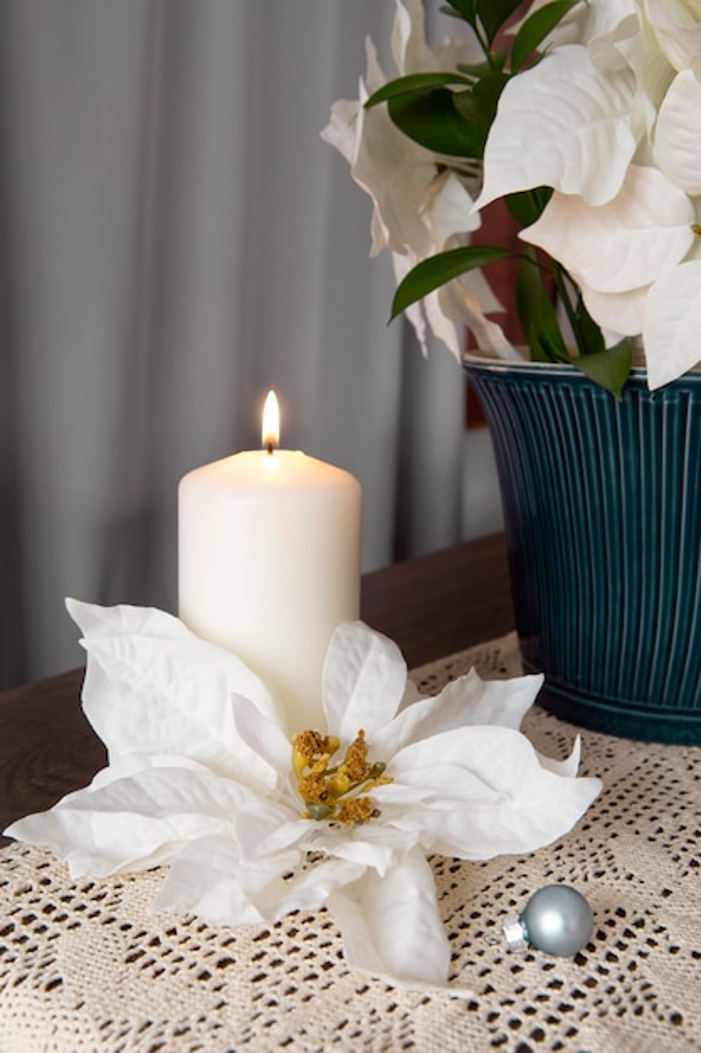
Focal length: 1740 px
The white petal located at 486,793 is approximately 46 millimeters in width.
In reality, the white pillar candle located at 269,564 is 68 millimeters wide.
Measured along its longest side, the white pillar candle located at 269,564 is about 127 millimeters.
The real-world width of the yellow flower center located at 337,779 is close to 33 millimeters.
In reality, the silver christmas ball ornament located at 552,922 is 23 millimeters wide.
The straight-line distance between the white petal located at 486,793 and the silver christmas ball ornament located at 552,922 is 52 millimeters.
